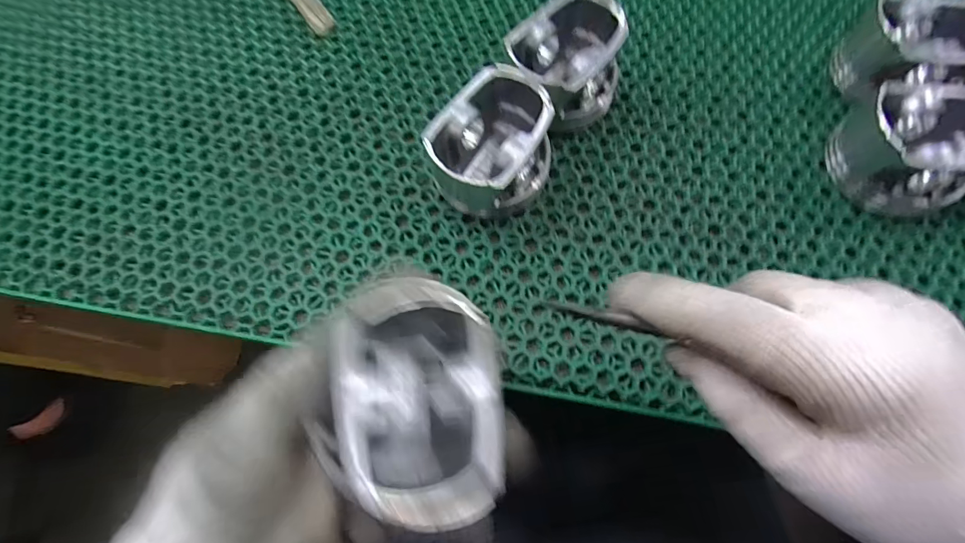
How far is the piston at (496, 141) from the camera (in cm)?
26.7
